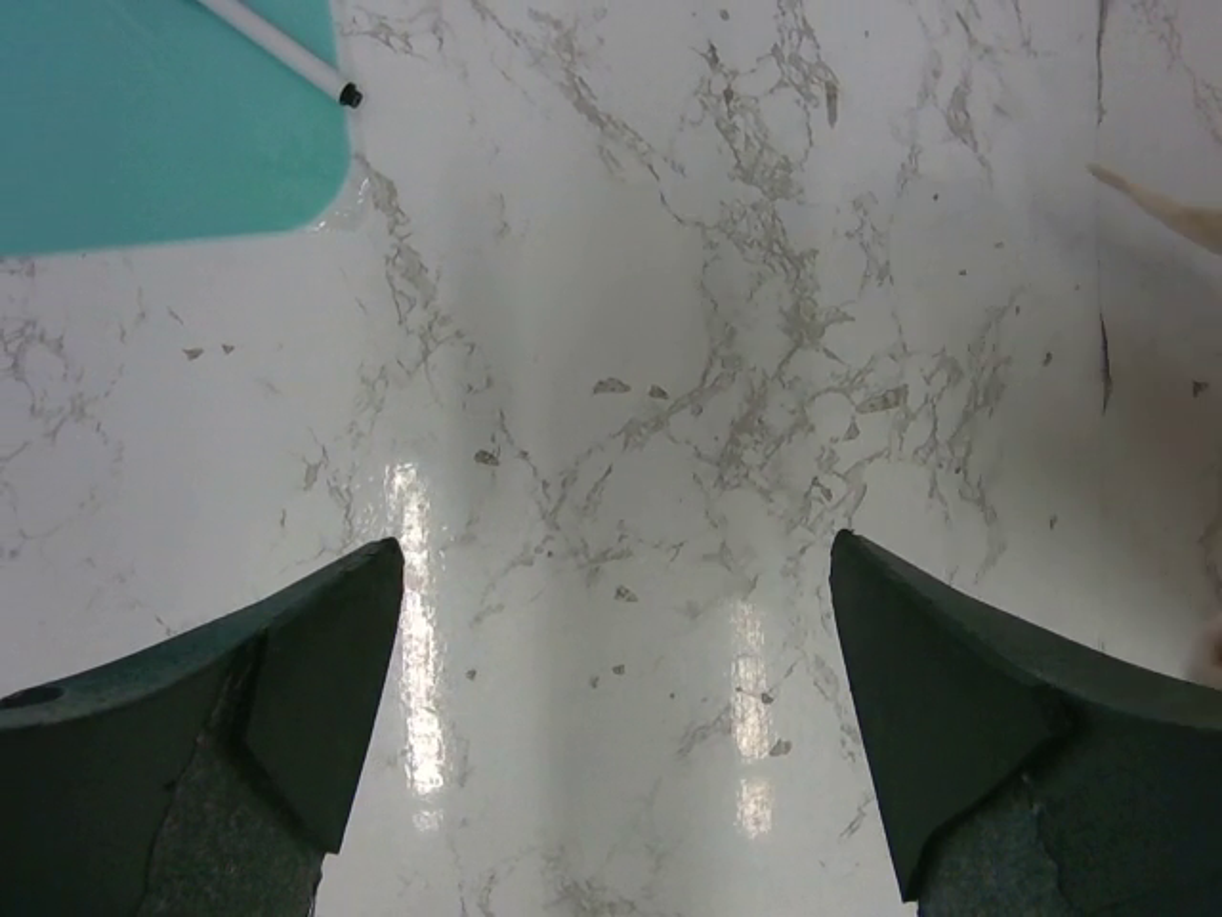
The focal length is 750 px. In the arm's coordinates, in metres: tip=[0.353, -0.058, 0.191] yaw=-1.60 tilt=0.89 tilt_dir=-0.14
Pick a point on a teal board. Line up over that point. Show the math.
Teal board: pixel (155, 128)
Spot straight below the gripper: (564, 506)
Offset right in the picture ≈ -0.164 m
Offset up in the picture ≈ 0.154 m
Picture right, in the arm's axes = (cos(yaw), sin(yaw)) = (cos(-1.60), sin(-1.60)) = (-0.029, -1.000)
Picture up, in the arm's axes = (-sin(yaw), cos(yaw)) = (1.000, -0.029)
Move = offset right · picture right + offset up · picture up = -0.164 · (-0.029, -1.000) + 0.154 · (1.000, -0.029) = (0.159, 0.160) m
Target = tip + move = (0.353, -0.058) + (0.159, 0.160) = (0.512, 0.102) m
Length of the move = √(0.159² + 0.160²) = 0.226 m
Lined up before the move (within 0.02 m)? 0.226 ≥ 0.02, so no
